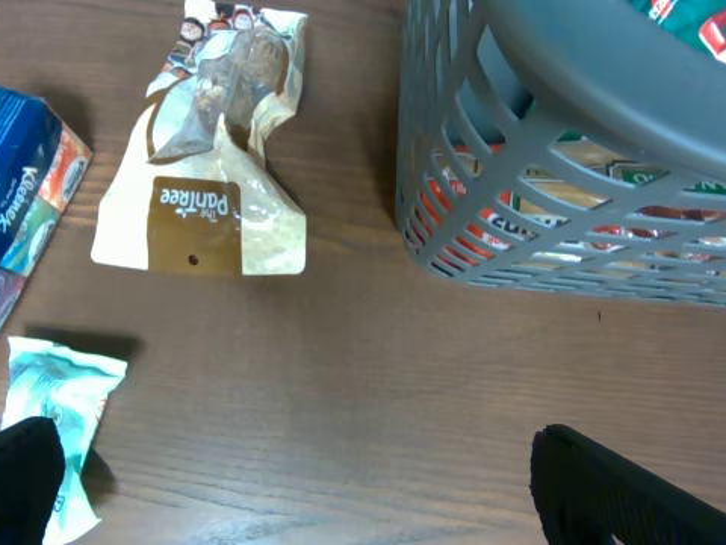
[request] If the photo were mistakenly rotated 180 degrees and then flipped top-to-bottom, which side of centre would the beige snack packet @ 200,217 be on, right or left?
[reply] right
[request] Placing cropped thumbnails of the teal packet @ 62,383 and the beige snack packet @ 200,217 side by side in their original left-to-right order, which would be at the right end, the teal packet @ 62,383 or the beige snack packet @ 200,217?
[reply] the beige snack packet
